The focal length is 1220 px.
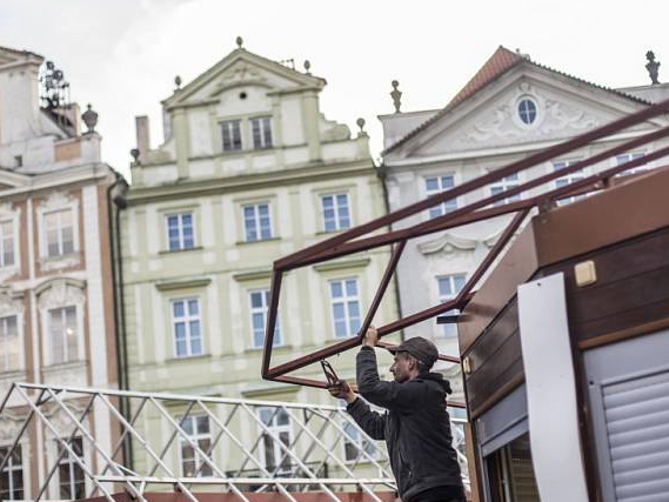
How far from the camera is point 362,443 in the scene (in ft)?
95.6

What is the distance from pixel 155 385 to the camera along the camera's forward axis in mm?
29332

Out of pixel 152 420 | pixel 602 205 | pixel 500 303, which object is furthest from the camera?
pixel 152 420

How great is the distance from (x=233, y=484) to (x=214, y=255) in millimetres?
14990

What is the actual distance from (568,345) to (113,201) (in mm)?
24989

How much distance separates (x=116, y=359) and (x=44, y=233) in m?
3.84

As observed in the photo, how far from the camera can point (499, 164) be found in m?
29.8

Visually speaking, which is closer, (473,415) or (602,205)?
(602,205)

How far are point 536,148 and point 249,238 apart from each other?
7.31 meters

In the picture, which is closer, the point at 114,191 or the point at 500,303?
the point at 500,303

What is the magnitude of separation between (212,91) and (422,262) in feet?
22.8

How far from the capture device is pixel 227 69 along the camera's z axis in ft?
101

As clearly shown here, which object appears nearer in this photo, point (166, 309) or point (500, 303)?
point (500, 303)

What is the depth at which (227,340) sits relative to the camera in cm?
2942

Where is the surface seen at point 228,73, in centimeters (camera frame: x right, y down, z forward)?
(-268, -450, 3082)

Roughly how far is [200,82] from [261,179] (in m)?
3.09

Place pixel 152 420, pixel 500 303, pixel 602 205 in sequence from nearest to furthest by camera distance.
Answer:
pixel 602 205, pixel 500 303, pixel 152 420

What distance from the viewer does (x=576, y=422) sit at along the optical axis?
600 cm

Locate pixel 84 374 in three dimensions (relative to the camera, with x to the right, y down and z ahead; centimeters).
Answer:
(-605, 298, 2952)

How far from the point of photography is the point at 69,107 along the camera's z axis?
120ft

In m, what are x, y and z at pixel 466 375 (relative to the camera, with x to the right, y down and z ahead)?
(0.92, 0.87, 8.55)

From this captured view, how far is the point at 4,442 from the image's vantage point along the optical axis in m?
29.7

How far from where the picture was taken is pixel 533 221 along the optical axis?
6519 millimetres
